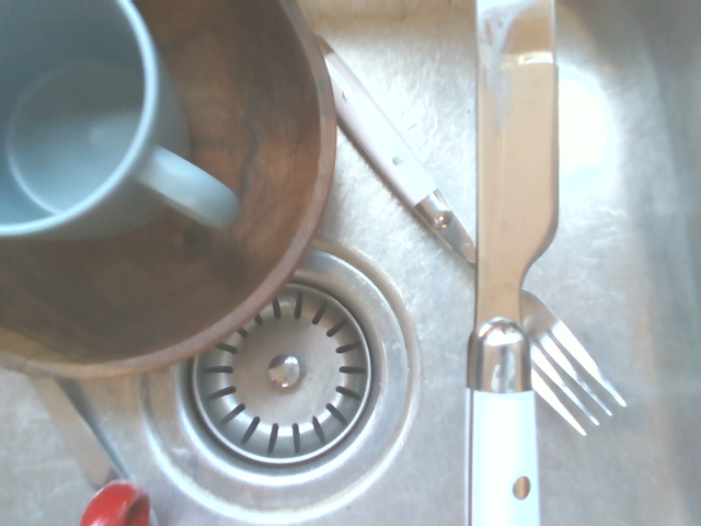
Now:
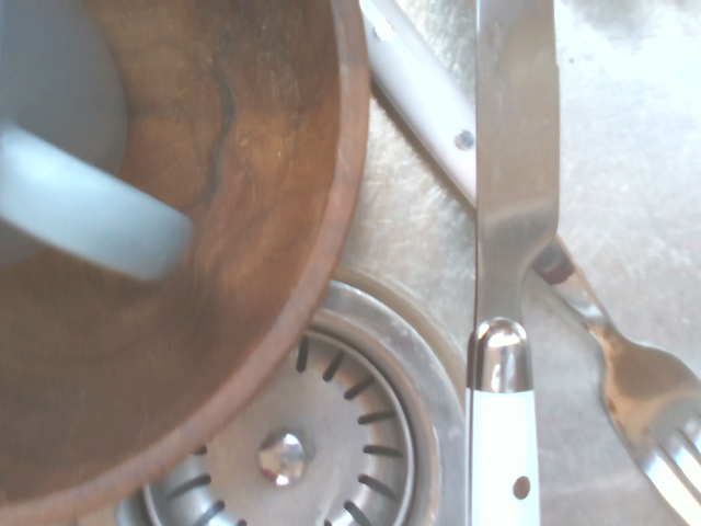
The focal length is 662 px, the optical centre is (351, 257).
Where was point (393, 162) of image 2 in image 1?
[357, 175]
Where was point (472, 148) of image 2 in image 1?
[402, 165]
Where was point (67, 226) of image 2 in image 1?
[184, 190]
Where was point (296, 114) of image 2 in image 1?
[295, 144]
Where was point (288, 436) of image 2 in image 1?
[288, 359]
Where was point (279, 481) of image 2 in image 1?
[283, 386]
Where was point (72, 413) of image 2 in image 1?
[157, 324]
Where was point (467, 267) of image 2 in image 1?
[404, 241]
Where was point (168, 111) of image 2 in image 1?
[215, 144]
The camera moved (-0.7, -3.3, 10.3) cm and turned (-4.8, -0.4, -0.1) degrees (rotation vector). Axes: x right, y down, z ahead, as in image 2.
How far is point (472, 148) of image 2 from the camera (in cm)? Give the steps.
In image 1: (402, 165)
Lens distortion: small
With the camera's turn undone = (402, 165) rotated by (4.8, 0.4, 0.1) degrees = (408, 108)
Shift in x = 408 - 472 = -64 px
Pixels from centre = 408 - 351 = 57 px
Depth = (focal length * move right - pixels from centre * move ahead) / shift = (662 * (-0.7) - 57 * 10.3) / (-64) = (-463.4 - 587.1) / (-64) = -1050.5 / (-64) = 16.4 cm
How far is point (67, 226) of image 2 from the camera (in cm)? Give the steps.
In image 1: (184, 190)
Lens distortion: small
With the camera's turn undone = (184, 190) rotated by (4.8, 0.4, 0.1) degrees = (187, 133)
Shift in x = 187 - 67 = 120 px
Pixels from centre = 187 - 351 = -164 px
Depth = (focal length * move right - pixels from centre * move ahead) / shift = (662 * (-0.7) - (-164) * 10.3) / 120 = (-463.4 - (-1689.2)) / 120 = 1225.8 / 120 = 10.2 cm
